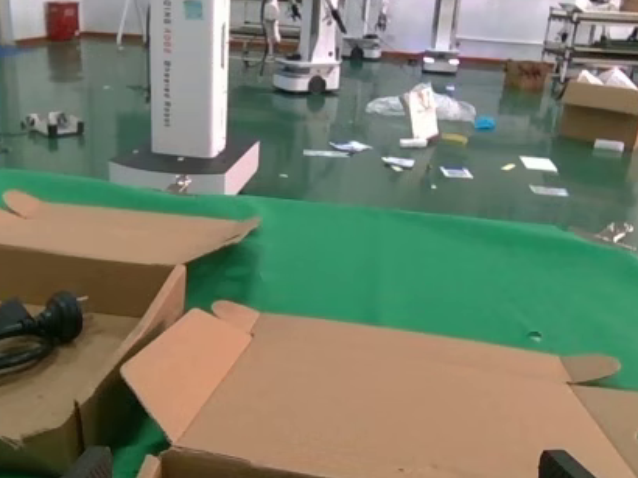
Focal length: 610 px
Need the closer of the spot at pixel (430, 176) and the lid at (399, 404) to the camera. The lid at (399, 404).
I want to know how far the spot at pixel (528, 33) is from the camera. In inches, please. Roughly 252.0 inches.
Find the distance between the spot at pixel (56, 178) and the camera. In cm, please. Roughly 78.5 centimeters.
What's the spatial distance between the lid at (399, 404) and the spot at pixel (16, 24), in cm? Roughly 740.5 centimeters.
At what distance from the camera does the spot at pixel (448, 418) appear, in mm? Roughly 363 millimeters.
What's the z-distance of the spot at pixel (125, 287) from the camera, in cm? Roughly 49.4 centimeters.
